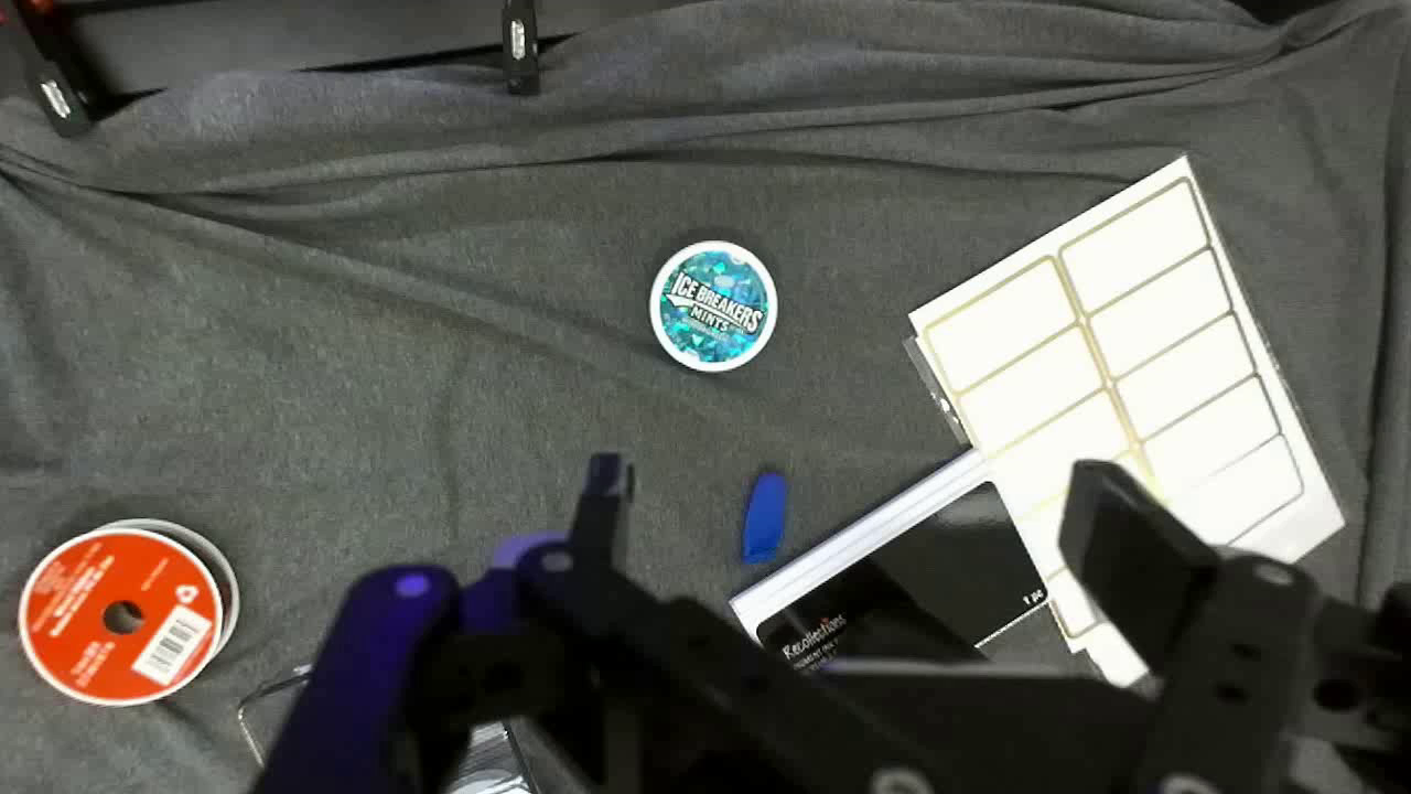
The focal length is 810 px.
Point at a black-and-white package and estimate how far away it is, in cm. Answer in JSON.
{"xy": [916, 572], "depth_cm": 52.6}
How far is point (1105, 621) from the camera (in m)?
0.56
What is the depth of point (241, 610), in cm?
47.3
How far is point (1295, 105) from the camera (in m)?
0.54
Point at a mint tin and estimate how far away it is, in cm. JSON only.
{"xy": [713, 307], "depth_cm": 47.7}
